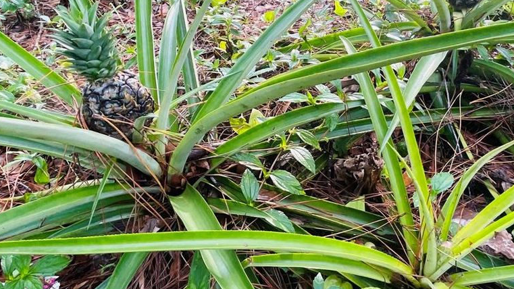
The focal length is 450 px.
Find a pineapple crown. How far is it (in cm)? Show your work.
Pixel: (88, 44)
Edges: (69, 8), (106, 77)
Size in the image = √((106 − 69)² + (77 − 8)²) = 78 px
Actual size ≈ 10.8 cm
Distance = focal length × actual size ÷ size in the image = 450 × 10.8 ÷ 78 = 62.3 cm
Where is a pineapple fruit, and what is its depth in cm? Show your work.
Pixel: (103, 75)
Edges: (71, 8), (130, 138)
Size in the image = √((130 − 71)² + (138 − 8)²) = 143 px
Actual size ≈ 20.1 cm
Distance = focal length × actual size ÷ size in the image = 450 × 20.1 ÷ 143 = 63.3 cm
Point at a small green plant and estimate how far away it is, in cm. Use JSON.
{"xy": [19, 283], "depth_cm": 56.8}
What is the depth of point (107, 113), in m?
0.632
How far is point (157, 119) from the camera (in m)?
0.671
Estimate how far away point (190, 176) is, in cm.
71.0
